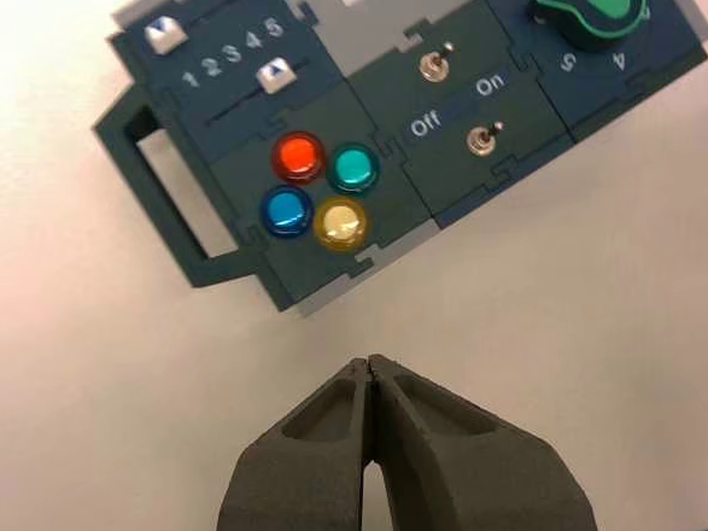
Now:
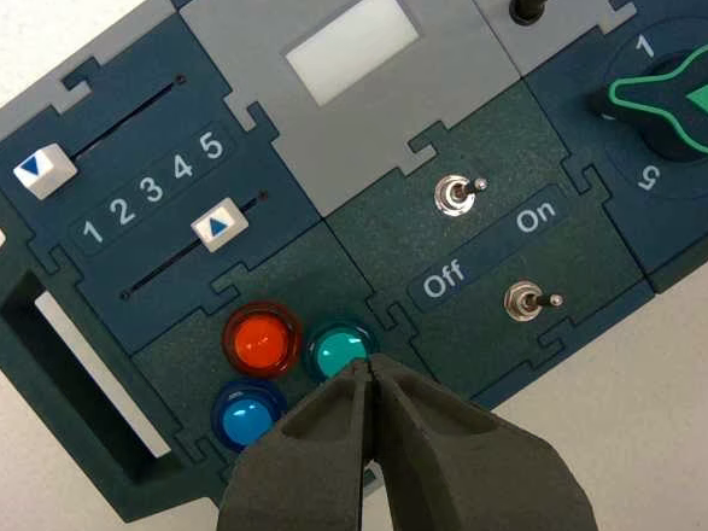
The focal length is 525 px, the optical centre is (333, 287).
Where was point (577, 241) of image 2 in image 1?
[518, 103]
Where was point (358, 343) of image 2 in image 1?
[366, 164]
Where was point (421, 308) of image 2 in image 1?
[409, 142]
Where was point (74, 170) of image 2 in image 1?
[184, 37]
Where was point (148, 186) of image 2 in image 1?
[230, 51]
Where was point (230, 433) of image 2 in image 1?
[274, 221]
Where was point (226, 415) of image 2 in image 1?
[270, 208]
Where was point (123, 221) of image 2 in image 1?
[211, 73]
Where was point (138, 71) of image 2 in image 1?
out of view
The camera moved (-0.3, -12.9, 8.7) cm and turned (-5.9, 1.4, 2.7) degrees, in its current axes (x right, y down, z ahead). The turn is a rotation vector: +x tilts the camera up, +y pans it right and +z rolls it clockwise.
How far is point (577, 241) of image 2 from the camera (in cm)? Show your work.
Match in image 1: (518, 103)
Lens distortion: small
With the camera's turn undone = (518, 103) rotated by (5.9, -1.4, -2.7) degrees = (501, 33)
Disparity in y = 33 - 241 = -208 px
Pixels from centre = 33 - 287 = -254 px
Depth = (focal length · move down - pixels from centre · move ahead) / disparity = (525 · (-12.9) - (-254) · 8.7) / (-208) = (-6772.5 - (-2209.8)) / (-208) = -4562.7 / (-208) = 21.9 cm
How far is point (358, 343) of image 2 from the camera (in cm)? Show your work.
Match in image 1: (366, 164)
Lens distortion: small
With the camera's turn undone = (366, 164) rotated by (5.9, -1.4, -2.7) degrees = (347, 104)
Disparity in y = 104 - 343 = -239 px
Pixels from centre = 104 - 287 = -183 px
Depth = (focal length · move down - pixels from centre · move ahead) / disparity = (525 · (-12.9) - (-183) · 8.7) / (-239) = (-6772.5 - (-1592.1)) / (-239) = -5180.4 / (-239) = 21.7 cm
